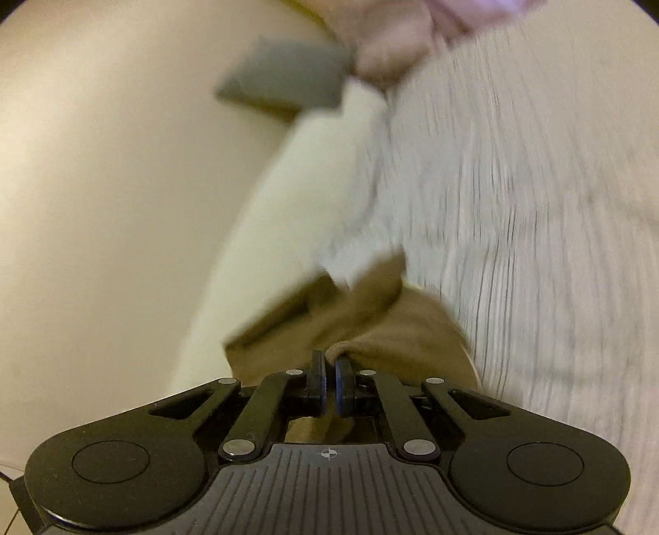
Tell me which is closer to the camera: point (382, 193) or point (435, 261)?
point (435, 261)

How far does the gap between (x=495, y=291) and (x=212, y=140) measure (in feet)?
2.805

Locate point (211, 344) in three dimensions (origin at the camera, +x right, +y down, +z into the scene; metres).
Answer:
(-0.239, 0.123, 0.592)

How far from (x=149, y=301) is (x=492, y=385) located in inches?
28.77

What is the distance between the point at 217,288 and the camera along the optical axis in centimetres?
64.6

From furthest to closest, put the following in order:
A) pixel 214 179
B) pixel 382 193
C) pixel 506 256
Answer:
pixel 214 179
pixel 382 193
pixel 506 256

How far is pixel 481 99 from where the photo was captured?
476 millimetres

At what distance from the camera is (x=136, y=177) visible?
679 millimetres

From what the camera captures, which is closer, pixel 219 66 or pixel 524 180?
pixel 524 180

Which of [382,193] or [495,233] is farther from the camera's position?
[382,193]

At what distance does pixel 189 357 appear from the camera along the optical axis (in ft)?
1.932

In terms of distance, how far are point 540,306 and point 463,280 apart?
4.07 inches

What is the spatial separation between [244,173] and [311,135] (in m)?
0.225

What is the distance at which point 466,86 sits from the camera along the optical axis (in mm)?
540

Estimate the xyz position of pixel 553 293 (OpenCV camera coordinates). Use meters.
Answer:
(0.228, 0.008, 0.249)

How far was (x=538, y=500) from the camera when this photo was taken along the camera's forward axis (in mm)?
34

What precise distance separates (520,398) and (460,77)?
72.3cm

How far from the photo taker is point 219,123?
0.824 m

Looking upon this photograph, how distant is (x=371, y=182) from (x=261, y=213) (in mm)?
268

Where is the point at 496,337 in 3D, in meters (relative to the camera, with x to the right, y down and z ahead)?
(0.174, 0.054, 0.280)

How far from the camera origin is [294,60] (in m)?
0.833

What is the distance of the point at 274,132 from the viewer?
918 mm

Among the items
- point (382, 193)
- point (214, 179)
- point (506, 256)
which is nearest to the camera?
point (506, 256)
